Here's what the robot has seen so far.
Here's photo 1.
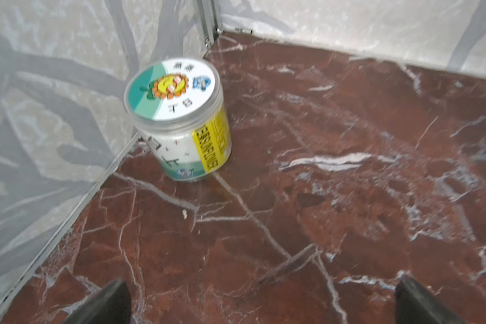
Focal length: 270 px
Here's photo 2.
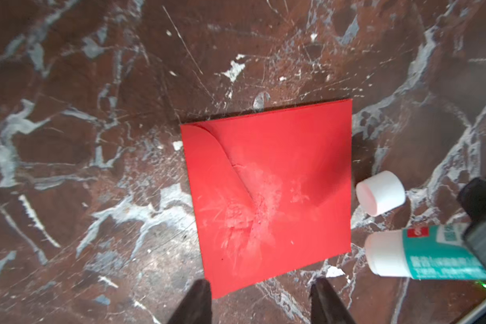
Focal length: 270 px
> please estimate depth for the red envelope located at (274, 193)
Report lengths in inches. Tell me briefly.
Estimated at 6.8 inches.
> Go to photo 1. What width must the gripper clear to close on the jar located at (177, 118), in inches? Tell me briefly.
3.0 inches, roughly.
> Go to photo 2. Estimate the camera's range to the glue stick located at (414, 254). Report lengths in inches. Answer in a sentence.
That's 5.1 inches.
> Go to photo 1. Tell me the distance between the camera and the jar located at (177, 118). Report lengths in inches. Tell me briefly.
Maybe 8.4 inches.
